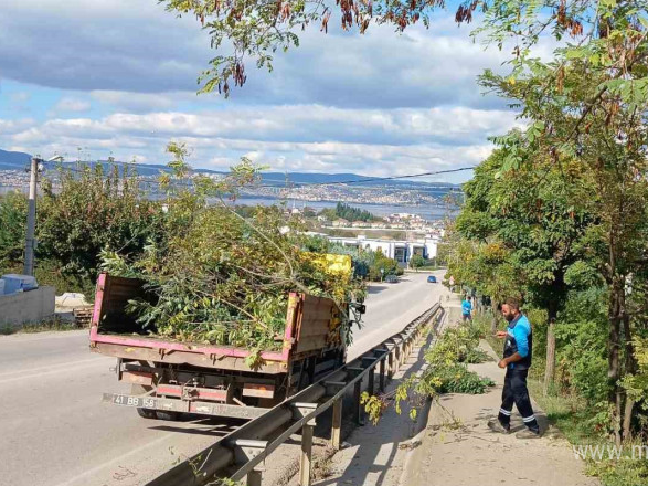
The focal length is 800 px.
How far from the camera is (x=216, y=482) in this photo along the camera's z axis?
5516 millimetres

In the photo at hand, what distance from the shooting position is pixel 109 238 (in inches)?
1404

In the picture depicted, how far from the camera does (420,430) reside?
12137mm

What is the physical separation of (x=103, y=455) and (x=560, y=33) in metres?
6.55

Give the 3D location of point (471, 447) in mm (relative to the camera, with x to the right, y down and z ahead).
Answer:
(1711, 2371, 9174)

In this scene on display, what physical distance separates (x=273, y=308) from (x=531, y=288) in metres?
7.85

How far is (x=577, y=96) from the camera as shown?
7.60 m

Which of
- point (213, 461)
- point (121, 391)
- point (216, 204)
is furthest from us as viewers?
point (121, 391)

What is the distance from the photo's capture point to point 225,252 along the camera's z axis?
33.5 ft

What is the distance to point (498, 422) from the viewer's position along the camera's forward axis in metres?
10.1

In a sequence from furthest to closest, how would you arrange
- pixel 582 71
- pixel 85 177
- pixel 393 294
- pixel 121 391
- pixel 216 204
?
pixel 393 294
pixel 85 177
pixel 121 391
pixel 216 204
pixel 582 71

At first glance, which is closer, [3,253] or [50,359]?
[50,359]

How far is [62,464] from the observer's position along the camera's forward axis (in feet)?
28.2

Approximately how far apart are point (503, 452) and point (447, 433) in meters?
1.27

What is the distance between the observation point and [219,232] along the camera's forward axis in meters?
10.6

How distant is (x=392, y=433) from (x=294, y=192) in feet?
25.5

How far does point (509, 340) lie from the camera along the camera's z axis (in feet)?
31.9

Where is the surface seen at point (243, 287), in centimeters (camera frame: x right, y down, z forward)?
(-101, 56, 1019)

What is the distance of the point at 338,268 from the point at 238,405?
106 inches

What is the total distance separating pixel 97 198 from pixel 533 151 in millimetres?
31690

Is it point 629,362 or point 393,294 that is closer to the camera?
point 629,362

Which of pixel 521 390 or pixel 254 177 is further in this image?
pixel 254 177

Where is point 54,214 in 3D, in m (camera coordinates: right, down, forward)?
(-11.67, -1.22, 35.78)
